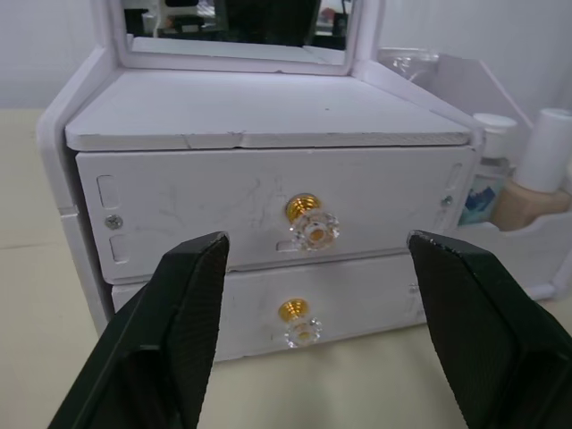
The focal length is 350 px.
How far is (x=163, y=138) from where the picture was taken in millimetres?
114

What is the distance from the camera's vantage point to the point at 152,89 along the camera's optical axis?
172 mm

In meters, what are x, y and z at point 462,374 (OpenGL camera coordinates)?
(0.035, -0.032, -0.068)

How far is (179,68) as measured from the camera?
8.72 inches

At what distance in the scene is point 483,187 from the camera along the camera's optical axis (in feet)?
0.652

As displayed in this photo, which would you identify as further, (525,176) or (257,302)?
(525,176)

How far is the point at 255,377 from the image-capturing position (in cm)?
17.4

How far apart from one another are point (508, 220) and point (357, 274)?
0.390ft

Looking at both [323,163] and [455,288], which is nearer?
[455,288]

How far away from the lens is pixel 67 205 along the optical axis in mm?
116

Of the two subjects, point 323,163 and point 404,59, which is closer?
point 323,163

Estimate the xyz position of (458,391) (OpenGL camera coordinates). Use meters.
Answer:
(0.035, -0.036, -0.070)

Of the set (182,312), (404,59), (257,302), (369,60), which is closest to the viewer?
(182,312)

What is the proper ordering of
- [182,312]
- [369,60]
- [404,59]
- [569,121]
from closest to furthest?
[182,312] → [569,121] → [369,60] → [404,59]

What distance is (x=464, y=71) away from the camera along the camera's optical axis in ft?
0.975

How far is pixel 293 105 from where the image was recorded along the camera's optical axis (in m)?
0.163

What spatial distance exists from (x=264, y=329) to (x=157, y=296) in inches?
4.25

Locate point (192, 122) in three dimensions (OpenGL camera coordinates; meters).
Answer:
(-0.033, 0.032, -0.126)

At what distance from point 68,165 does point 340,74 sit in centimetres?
19.3

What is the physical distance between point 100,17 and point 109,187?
0.425 feet

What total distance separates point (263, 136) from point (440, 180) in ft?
0.255

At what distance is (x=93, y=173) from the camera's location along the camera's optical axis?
4.35 inches

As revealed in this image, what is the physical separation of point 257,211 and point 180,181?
29 millimetres
